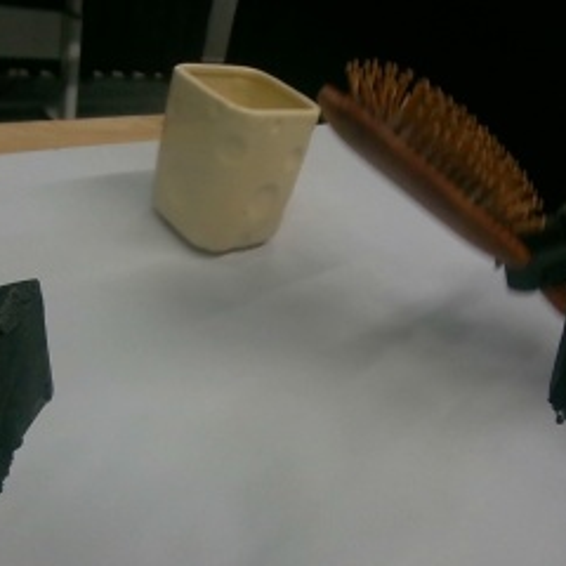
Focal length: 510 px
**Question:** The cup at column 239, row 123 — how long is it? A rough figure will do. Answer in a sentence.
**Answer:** I'd put the cup at column 239, row 123 at 140 mm.

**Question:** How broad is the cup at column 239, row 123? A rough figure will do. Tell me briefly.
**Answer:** 97 mm

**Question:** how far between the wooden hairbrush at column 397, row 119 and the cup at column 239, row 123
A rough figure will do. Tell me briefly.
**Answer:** Estimated: 102 mm.

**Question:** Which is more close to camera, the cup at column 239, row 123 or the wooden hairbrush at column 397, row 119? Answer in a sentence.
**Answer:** That's the wooden hairbrush.

